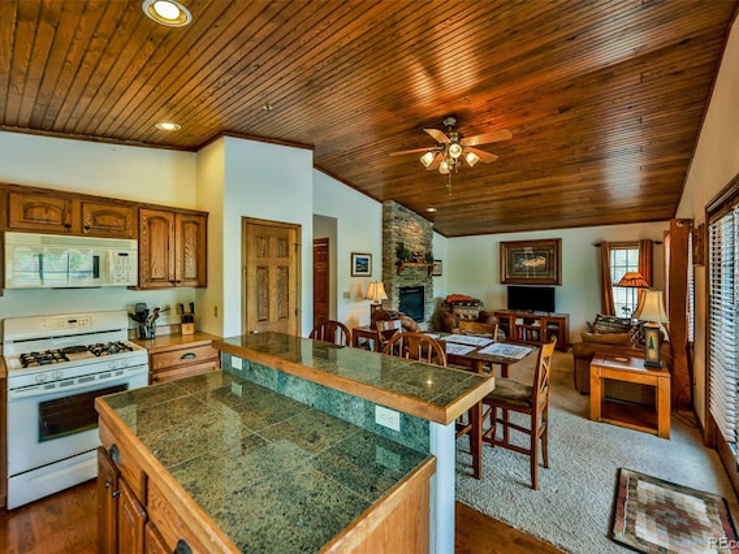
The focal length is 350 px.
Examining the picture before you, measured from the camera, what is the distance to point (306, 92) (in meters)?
2.91

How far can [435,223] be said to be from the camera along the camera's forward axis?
307 inches

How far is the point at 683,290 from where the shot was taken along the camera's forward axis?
3733 millimetres

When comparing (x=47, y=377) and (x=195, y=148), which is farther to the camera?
(x=195, y=148)

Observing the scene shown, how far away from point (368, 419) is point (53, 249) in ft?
9.53

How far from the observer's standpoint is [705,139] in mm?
3264

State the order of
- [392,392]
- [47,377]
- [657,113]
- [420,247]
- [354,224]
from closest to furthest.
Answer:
[392,392], [47,377], [657,113], [354,224], [420,247]

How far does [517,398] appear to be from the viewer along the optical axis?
8.69 feet

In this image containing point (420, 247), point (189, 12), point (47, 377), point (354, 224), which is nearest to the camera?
point (189, 12)

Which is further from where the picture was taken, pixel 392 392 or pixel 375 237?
pixel 375 237

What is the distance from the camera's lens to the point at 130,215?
3.18 metres

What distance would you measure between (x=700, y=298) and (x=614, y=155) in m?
1.91

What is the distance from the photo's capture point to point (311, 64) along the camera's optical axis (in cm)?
248

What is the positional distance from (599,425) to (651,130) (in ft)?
10.2

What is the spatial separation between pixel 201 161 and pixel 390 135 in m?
2.13

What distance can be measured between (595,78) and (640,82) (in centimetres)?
43

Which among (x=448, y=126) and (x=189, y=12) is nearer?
(x=189, y=12)

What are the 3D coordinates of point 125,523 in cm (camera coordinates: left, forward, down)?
(100, 145, 101)

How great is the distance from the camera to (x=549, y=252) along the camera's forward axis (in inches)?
286

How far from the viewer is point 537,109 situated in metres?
3.41

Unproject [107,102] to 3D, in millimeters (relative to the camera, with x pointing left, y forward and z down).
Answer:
(1987, 2703, -1329)

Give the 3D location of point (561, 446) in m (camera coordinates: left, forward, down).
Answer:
(-1.67, 3.02, 1.48)

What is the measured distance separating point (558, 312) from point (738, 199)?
526 cm
